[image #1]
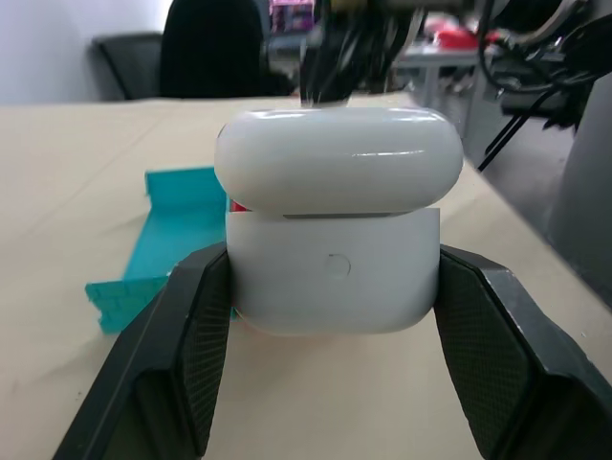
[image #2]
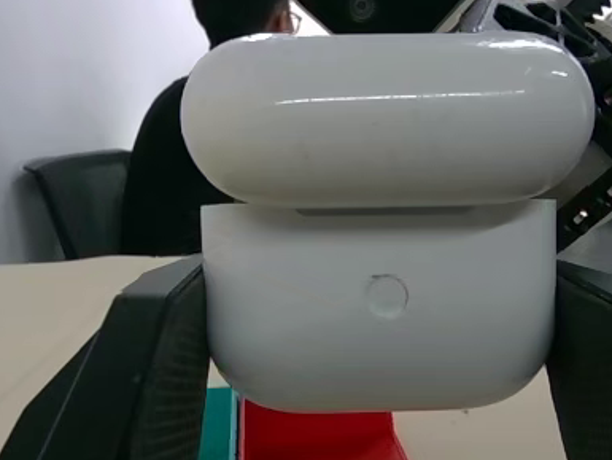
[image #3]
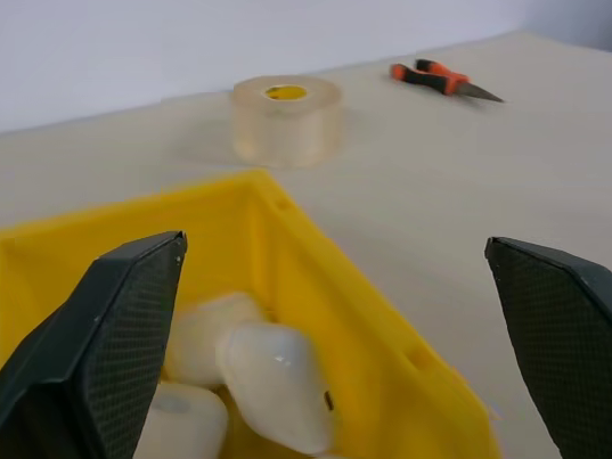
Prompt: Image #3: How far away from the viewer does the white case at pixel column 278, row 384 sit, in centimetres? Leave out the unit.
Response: 16.8

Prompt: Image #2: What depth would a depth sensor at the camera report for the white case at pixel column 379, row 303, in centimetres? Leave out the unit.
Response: 8.5

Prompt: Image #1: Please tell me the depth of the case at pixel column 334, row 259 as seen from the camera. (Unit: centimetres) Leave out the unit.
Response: 8.4

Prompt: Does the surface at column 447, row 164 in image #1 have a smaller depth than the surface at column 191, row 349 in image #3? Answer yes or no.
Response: yes

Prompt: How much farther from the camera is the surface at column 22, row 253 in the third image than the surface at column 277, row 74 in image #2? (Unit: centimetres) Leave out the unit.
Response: 10.8

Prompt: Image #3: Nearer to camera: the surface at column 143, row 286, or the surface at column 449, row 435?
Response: surface at column 143, row 286

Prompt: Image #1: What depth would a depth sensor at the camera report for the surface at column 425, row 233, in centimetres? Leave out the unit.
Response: 8.5

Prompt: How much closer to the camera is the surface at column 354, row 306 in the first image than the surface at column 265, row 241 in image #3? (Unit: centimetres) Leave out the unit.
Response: 13.3

